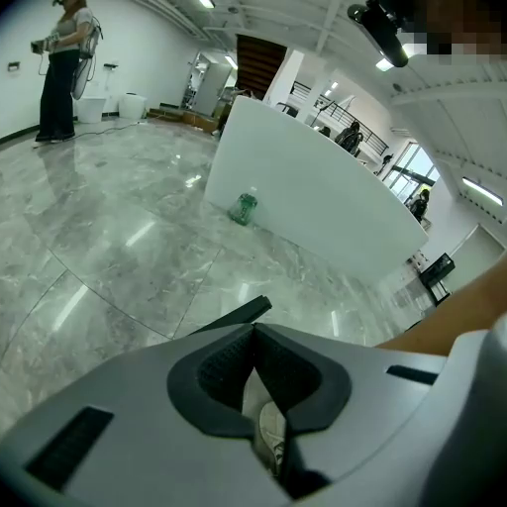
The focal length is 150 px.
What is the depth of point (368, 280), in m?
0.978
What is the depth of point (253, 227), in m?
0.842
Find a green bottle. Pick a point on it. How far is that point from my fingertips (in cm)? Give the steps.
Where the fingertips would meet: pixel (263, 321), depth ≈ 11.0 cm
Green bottle: pixel (240, 212), depth ≈ 75.5 cm
Forward = object depth - fingertip depth = 75.5 - 11.0 = 64.5 cm
Right of the fingertips ≈ -7.6 cm
Down from the fingertips ≈ -25.9 cm
Total distance = √(forward² + right² + down²) = √(64.5² + (-7.6)² + (-25.9)²) = 69.9 cm
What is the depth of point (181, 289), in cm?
44.0
